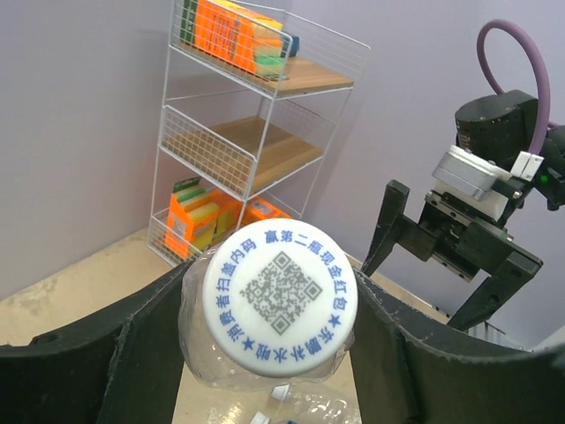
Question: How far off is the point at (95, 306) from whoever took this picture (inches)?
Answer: approximately 22.9 in

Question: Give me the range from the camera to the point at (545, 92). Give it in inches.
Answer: approximately 10.8 in

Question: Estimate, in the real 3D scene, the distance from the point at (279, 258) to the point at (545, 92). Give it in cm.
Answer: approximately 29.6 cm

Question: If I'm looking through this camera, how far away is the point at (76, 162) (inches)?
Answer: approximately 21.1 in

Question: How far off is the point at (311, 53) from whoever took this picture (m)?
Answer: approximately 0.821 m

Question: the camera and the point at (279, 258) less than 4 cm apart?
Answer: no

